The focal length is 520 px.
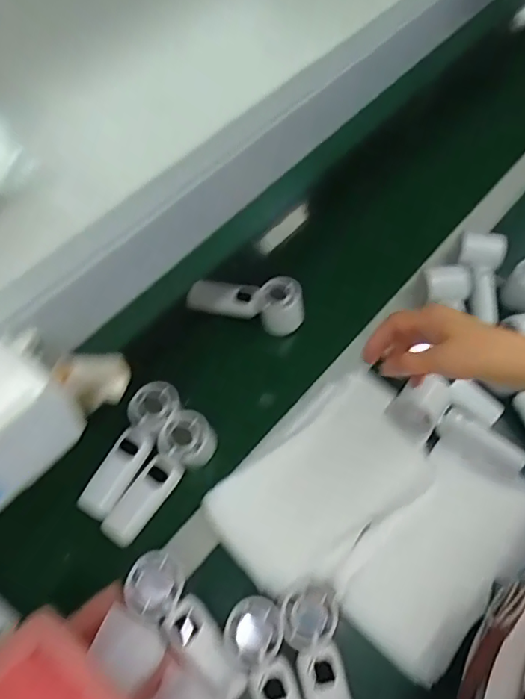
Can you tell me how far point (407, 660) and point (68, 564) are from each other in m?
0.368

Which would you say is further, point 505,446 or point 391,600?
point 505,446

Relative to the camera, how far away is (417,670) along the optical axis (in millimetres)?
518

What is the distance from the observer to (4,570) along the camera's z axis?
549mm

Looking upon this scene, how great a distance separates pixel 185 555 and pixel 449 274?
492mm

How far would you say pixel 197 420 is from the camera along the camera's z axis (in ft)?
1.968

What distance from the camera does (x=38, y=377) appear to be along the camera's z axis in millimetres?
197

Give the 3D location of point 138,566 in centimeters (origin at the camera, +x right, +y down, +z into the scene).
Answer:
(-12.3, 21.6, 52.0)

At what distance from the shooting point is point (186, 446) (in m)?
0.589

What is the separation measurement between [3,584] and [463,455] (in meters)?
0.524

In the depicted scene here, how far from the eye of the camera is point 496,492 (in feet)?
1.976

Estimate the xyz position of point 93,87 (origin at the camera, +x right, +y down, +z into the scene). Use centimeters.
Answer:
(-17.7, -27.5, 54.9)

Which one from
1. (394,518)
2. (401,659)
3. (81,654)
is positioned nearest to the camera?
(81,654)

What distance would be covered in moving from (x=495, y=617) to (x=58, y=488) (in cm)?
44.2

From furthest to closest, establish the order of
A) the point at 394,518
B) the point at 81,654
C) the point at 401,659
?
1. the point at 394,518
2. the point at 401,659
3. the point at 81,654

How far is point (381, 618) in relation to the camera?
0.537 meters

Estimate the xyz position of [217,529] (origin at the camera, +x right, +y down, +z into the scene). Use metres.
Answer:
(-0.050, 0.200, 0.578)

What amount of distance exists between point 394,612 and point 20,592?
392 mm

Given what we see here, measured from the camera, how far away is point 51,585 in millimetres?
562

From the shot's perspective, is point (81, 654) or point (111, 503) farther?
point (111, 503)

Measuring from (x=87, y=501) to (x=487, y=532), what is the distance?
1.471 ft

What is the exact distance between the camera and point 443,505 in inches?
23.44

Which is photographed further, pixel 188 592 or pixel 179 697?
pixel 188 592
